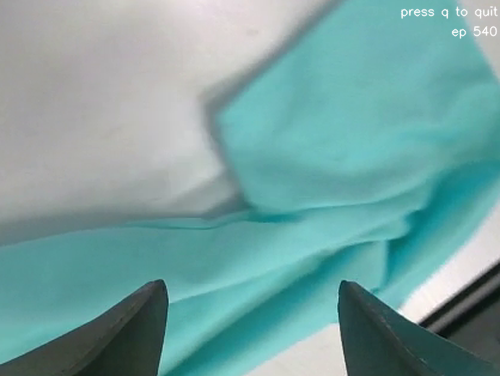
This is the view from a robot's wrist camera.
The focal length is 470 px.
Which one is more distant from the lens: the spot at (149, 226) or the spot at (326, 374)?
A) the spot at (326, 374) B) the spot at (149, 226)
A
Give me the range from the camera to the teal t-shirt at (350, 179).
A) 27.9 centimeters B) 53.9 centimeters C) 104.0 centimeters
A
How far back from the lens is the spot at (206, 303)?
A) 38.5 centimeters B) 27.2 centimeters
B
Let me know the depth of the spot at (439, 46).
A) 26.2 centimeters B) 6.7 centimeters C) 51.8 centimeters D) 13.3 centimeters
A
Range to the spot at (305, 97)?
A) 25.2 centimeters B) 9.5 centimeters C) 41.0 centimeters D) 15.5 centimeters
A
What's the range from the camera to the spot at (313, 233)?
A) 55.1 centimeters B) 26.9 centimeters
B
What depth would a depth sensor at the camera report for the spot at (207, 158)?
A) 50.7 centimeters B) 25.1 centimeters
B
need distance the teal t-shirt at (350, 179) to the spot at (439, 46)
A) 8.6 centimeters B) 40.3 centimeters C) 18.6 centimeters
A
